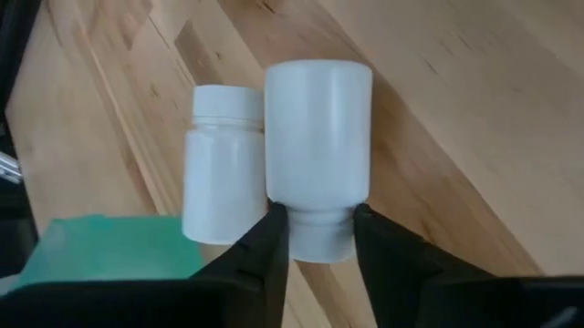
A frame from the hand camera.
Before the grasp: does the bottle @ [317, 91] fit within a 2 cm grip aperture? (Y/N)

N

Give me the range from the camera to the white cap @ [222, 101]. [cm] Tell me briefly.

The distance between the lens and the white cap @ [222, 101] is 11.9 cm.

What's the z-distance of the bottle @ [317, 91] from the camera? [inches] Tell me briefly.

The bottle @ [317, 91] sits 3.7 in from the camera.

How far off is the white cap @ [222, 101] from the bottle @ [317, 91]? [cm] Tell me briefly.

The distance from the bottle @ [317, 91] to the white cap @ [222, 101] is 4.5 cm.

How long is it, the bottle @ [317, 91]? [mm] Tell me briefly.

The estimate for the length of the bottle @ [317, 91] is 66 mm.

